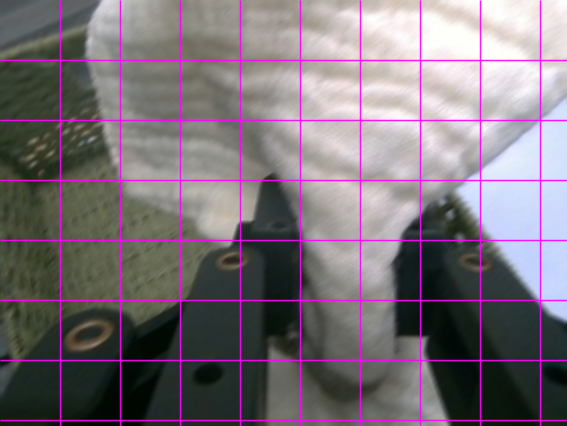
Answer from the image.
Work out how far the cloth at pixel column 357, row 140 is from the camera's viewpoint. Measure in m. roughly 0.078 metres
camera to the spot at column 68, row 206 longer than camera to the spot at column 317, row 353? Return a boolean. true
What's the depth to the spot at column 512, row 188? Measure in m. roughly 0.319 metres
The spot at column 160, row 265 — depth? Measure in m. roughly 0.314 metres
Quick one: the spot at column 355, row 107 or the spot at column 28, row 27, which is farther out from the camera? the spot at column 28, row 27
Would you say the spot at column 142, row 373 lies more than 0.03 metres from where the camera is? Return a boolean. true
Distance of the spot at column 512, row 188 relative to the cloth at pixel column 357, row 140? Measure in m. roughly 0.303 metres
